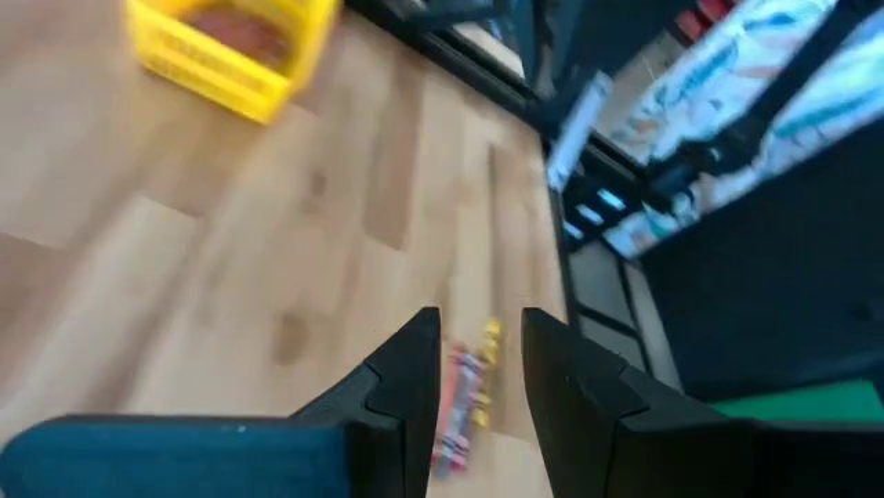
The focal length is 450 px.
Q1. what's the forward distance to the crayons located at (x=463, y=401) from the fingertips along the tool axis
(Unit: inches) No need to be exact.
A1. around 6 in

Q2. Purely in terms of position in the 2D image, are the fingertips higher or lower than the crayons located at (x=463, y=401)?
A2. higher

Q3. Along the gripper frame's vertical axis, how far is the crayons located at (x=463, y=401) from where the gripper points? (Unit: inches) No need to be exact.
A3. down: 6 in

